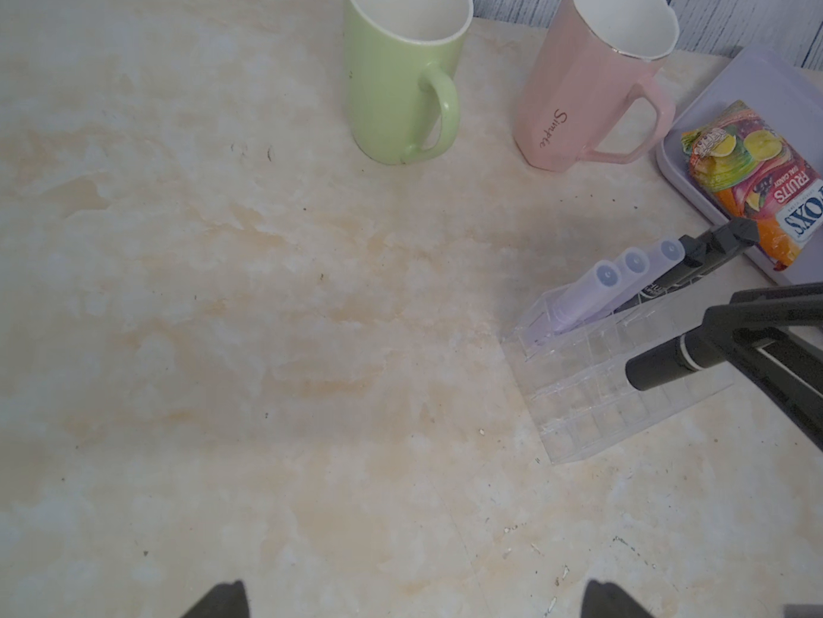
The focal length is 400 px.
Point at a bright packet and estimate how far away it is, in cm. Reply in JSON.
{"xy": [764, 181], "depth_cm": 36.1}
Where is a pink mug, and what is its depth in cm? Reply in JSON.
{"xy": [585, 82], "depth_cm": 27.3}
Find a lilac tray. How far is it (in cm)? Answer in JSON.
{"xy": [795, 96], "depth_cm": 45.8}
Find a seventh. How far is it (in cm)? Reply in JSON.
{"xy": [666, 363], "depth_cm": 20.8}
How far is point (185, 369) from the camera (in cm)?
25.4
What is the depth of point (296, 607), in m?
0.229
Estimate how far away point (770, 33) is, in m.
0.468
